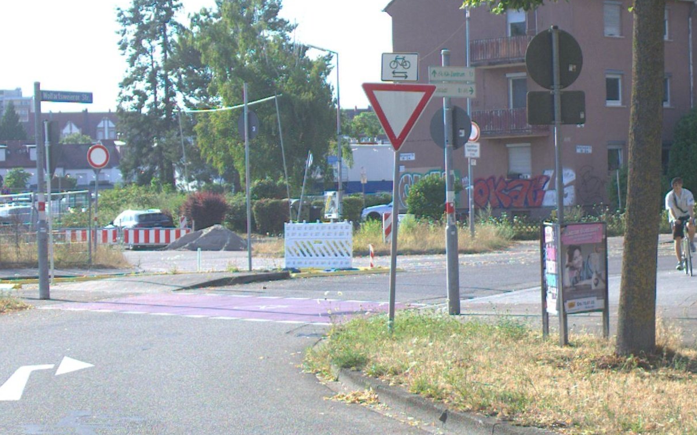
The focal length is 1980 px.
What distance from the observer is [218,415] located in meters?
14.5

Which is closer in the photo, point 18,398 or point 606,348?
point 18,398

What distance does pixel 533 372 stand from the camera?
16.3 meters

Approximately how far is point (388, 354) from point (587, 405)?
16.6 feet

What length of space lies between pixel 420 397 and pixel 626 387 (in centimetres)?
166

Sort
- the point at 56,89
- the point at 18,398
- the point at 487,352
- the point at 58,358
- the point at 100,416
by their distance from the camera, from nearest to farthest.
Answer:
the point at 100,416, the point at 18,398, the point at 487,352, the point at 58,358, the point at 56,89

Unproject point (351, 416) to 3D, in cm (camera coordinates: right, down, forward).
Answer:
(2, 144, 1440)

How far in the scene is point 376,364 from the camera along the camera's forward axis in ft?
56.3

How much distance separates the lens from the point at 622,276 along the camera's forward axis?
1966 centimetres

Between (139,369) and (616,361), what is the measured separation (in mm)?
4653

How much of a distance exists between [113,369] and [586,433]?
7.61 m

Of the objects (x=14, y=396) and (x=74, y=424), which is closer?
(x=74, y=424)

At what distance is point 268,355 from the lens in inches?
805

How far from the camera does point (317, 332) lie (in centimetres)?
2383

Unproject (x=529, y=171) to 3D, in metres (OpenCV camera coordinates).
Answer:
(7.18, -1.80, 78.50)

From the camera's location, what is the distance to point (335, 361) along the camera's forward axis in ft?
62.5

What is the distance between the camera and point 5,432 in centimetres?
1354

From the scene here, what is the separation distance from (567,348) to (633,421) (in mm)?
6757

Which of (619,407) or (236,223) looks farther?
(236,223)

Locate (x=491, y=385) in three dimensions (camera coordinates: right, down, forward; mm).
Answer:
(1084, 1263, 15023)

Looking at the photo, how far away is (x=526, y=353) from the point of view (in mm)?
18561

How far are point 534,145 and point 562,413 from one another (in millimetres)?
66001

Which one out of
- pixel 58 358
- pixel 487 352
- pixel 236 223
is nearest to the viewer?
pixel 487 352
